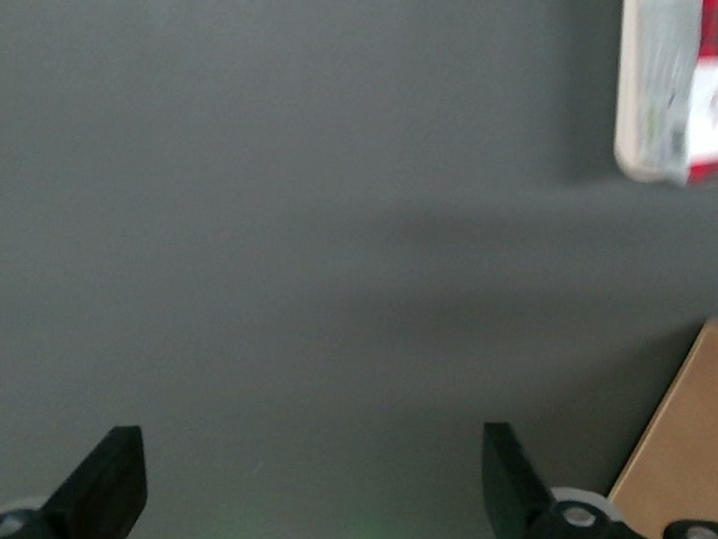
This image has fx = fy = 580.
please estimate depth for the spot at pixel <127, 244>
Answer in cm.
56.4 cm.
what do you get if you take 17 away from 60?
60 minus 17 is 43.
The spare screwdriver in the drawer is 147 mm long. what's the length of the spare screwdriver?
The spare screwdriver is 147 mm long.
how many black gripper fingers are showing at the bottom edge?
There are two black gripper fingers.
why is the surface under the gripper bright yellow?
It's grey, not yellow.
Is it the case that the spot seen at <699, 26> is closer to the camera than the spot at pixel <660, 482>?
Yes.
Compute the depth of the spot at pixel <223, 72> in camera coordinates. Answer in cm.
51.3 cm.
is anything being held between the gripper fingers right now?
No, the space between the fingers is empty.
